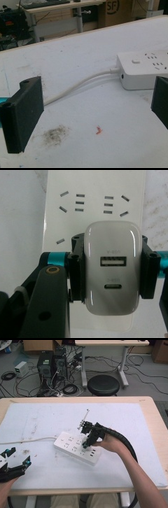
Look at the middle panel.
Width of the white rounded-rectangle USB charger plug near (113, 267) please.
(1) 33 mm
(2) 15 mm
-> 1
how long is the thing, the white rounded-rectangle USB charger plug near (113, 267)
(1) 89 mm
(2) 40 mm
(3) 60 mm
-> 3
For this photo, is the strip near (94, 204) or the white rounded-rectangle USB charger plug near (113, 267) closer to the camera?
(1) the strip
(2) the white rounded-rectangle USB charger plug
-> 2
